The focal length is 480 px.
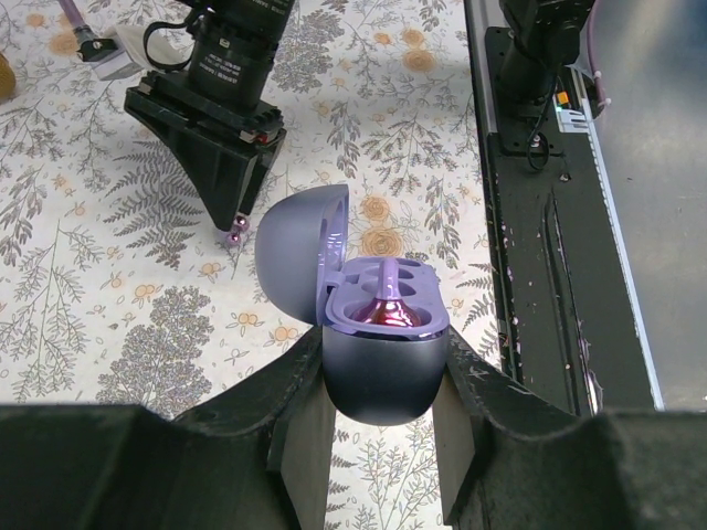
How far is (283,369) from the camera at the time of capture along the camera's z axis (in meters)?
0.100

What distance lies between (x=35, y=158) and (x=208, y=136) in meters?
0.245

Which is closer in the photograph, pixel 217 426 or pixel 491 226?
pixel 217 426

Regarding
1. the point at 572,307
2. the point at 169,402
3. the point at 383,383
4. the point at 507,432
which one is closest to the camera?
the point at 507,432

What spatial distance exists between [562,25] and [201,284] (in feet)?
1.356

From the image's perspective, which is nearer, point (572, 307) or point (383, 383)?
point (383, 383)

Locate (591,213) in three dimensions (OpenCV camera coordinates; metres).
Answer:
(0.253, -0.055, 0.484)

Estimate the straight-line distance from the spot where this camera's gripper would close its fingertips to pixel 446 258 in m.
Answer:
0.324

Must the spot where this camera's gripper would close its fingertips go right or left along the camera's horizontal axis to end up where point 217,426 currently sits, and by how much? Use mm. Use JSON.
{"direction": "left", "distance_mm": 29}

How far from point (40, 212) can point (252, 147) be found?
23.9 centimetres

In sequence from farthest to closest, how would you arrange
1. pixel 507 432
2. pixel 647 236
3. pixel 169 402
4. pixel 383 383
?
pixel 647 236
pixel 169 402
pixel 383 383
pixel 507 432

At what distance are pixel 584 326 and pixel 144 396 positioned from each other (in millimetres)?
393

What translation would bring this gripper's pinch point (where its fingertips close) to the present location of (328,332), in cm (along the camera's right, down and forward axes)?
(-1.5, -0.7, -5.4)

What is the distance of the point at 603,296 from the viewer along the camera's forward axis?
444mm

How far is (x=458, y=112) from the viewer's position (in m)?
0.544

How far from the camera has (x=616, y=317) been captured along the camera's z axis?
43.4 cm

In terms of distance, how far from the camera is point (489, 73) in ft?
1.857

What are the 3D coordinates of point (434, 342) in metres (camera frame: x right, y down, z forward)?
(0.016, 0.016, 0.094)

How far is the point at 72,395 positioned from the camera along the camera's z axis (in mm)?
400

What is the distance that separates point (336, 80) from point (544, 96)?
0.241 meters

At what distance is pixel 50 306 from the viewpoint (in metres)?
0.432

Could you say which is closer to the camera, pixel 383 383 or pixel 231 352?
pixel 383 383

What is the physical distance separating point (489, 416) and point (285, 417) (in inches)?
1.28

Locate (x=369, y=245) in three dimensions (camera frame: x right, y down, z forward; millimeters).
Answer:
(17, -19, 466)

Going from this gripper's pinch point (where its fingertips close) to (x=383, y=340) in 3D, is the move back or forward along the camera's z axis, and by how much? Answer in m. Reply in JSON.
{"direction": "back", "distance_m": 0.059}

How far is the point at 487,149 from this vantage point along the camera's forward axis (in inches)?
20.63

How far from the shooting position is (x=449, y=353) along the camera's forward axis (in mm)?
108
